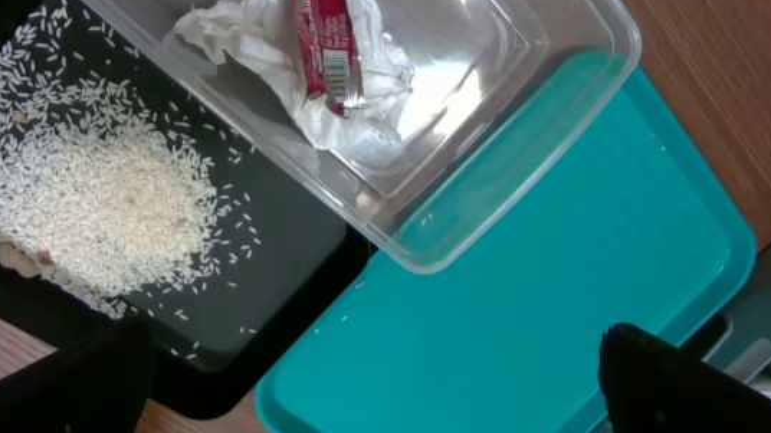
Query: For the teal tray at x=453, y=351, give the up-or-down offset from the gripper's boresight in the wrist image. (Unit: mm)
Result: A correction of 248 mm down.
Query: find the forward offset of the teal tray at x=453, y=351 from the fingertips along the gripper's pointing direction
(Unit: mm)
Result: Roughly 231 mm ahead of the tips.
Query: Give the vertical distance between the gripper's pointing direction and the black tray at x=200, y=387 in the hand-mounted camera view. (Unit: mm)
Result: Estimate: 232 mm down.
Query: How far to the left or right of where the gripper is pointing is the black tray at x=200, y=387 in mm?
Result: 139 mm to the left or so.
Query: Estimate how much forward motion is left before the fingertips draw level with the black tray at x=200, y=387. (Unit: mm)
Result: 178 mm or so.
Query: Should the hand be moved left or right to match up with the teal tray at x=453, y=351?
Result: Right, no doubt.
